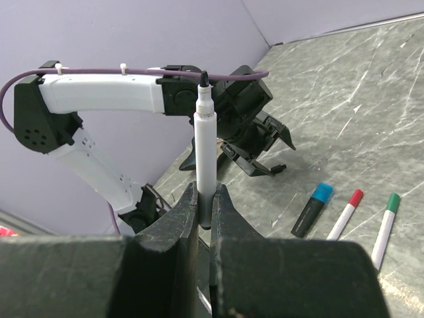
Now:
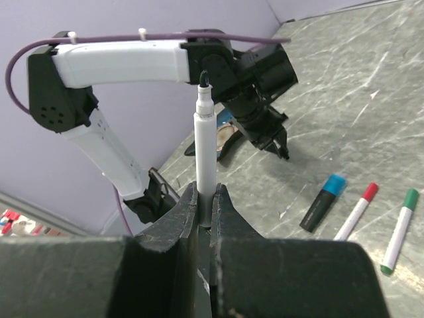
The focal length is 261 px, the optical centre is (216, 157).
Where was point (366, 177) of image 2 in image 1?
[351, 184]
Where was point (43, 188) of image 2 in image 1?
[38, 204]
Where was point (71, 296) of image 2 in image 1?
on the gripper
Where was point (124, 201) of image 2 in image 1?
[119, 215]
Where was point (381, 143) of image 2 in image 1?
[365, 153]
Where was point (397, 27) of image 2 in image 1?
[375, 48]
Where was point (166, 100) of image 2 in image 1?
[161, 118]
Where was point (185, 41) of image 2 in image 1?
moved
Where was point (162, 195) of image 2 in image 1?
[157, 209]
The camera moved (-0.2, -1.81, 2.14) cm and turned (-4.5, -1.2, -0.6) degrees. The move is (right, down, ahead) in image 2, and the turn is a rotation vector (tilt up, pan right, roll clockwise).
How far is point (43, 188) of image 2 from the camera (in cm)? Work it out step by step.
Same point in image 1: (38, 204)
Lens distortion: small
With the camera's turn undone = (38, 204) rotated by (4.5, 1.2, 0.6) degrees = (47, 181)
Disparity in y = 181 - 188 = -7 px, too small to triangulate
Depth by eye ≈ 74.4 cm
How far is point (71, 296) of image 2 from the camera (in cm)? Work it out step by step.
Same point in image 1: it moves with the camera, so can't triangulate
Depth by eye ≈ 3.0 cm
